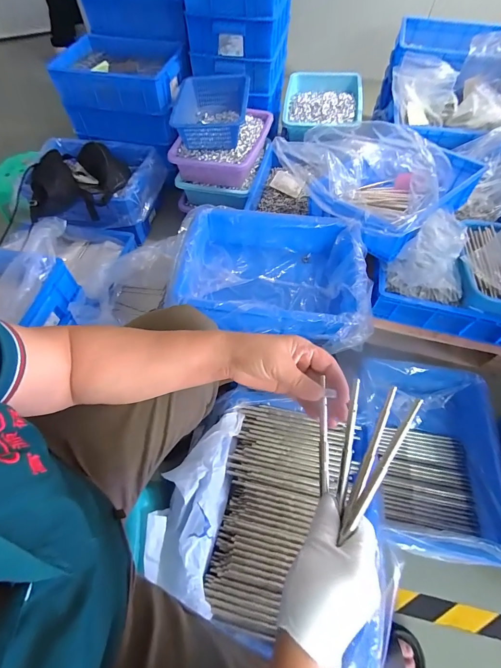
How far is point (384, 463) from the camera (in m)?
0.274
